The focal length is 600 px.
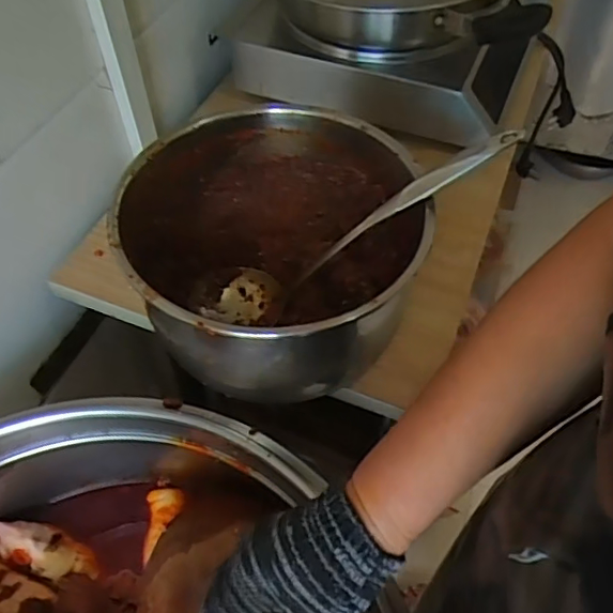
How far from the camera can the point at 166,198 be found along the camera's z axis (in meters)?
0.61

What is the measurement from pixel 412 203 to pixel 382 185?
0.08 meters

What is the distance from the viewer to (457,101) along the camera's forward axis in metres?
0.77

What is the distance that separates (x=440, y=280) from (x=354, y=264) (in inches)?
5.68

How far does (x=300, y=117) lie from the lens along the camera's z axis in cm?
61.7

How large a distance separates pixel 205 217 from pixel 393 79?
0.32 meters

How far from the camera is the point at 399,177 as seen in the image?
0.58 m

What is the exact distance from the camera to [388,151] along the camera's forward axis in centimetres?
58.4

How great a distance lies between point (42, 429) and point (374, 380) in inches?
12.43

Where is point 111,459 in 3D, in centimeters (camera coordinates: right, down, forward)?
(-20.6, 16.2, 63.3)

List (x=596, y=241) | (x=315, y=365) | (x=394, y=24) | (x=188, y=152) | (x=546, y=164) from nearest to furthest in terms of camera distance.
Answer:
(x=596, y=241) < (x=315, y=365) < (x=188, y=152) < (x=394, y=24) < (x=546, y=164)

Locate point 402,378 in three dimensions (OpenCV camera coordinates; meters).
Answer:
(0.093, 0.069, 0.578)

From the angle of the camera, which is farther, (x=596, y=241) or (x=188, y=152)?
(x=188, y=152)

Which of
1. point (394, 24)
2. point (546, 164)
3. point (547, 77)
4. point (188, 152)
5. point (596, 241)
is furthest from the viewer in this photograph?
point (546, 164)

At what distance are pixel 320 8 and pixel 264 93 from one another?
172 millimetres

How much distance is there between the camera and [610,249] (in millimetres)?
305

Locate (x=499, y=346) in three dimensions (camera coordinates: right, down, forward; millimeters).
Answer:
(107, 22, 332)

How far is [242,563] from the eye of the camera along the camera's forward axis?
34.4 centimetres

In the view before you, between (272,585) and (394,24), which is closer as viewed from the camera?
(272,585)

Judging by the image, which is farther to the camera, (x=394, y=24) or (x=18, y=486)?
(x=394, y=24)

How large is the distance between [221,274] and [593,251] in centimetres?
41.3

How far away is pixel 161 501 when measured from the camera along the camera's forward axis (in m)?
0.65

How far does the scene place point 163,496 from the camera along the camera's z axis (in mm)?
653
